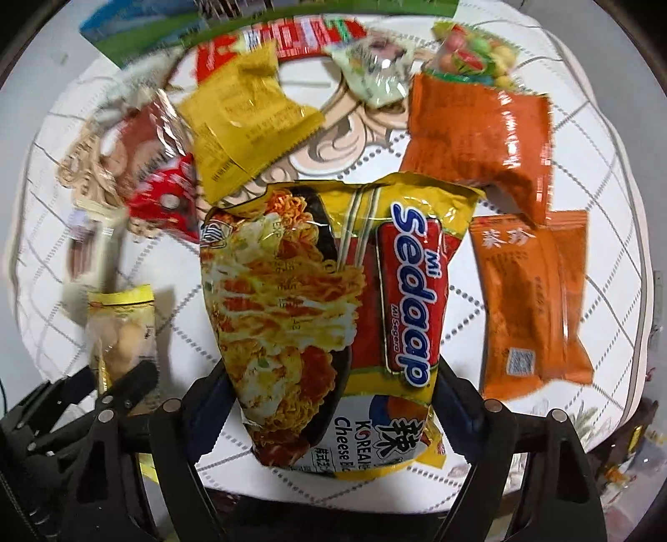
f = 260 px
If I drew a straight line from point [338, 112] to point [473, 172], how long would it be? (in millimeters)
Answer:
~92 millimeters
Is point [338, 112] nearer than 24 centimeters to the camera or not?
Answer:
yep
